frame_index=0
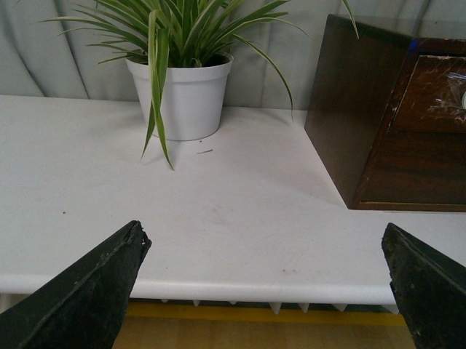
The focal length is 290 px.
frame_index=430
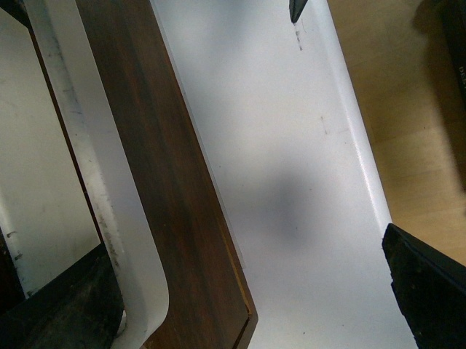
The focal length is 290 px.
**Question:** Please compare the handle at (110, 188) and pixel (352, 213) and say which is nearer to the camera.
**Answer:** the handle at (110, 188)

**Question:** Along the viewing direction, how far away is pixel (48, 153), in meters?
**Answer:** 0.097 m

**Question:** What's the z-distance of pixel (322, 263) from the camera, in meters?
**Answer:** 0.246 m

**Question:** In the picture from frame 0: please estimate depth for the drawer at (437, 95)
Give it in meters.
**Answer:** 0.305 m

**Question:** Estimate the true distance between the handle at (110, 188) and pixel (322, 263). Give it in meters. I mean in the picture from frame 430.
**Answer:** 0.210 m

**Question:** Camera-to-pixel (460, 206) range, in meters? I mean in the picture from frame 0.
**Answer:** 0.384 m

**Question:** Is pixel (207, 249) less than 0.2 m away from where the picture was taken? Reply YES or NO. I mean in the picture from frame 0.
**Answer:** NO

